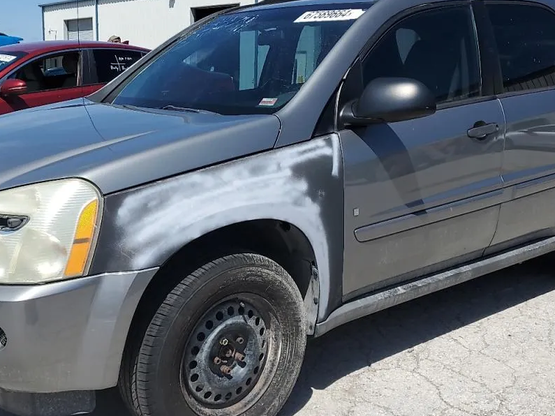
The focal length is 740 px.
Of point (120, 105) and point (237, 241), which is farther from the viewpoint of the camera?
point (120, 105)

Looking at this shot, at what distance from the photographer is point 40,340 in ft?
7.84

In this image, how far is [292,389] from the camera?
3347 millimetres

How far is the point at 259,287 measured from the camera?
9.31 feet

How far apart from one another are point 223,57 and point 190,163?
1.18 metres

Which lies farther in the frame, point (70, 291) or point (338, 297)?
point (338, 297)

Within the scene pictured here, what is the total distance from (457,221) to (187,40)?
70.3 inches

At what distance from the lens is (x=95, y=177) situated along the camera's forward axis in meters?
2.48

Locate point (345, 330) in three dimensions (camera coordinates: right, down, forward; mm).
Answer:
(381, 685, 4119)

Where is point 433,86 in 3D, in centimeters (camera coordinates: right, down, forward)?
(75, -59, 358)

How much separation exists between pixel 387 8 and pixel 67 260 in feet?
6.19

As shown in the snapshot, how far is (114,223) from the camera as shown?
8.06ft

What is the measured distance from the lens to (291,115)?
2995mm

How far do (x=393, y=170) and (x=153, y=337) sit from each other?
1.31 metres

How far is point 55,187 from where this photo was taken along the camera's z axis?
2471 mm

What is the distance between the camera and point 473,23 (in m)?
3.78

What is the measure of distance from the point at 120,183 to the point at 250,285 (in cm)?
65

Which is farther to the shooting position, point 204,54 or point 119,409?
point 204,54

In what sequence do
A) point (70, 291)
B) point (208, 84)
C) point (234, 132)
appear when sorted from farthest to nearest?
1. point (208, 84)
2. point (234, 132)
3. point (70, 291)

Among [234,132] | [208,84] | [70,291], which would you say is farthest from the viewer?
[208,84]

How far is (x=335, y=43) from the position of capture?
3.25m

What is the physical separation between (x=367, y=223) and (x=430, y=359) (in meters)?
0.99

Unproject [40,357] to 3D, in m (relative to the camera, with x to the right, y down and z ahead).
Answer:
(-0.79, 0.50, 2.41)
